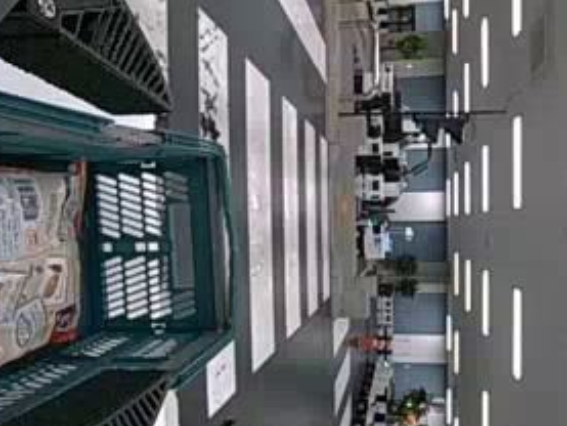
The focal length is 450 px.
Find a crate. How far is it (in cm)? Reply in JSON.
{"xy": [158, 238], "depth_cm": 46.5}
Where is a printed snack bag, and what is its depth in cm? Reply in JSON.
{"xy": [25, 203], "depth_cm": 32.4}
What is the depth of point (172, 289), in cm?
47.5
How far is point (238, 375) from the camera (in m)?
2.936
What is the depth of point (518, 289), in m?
6.149
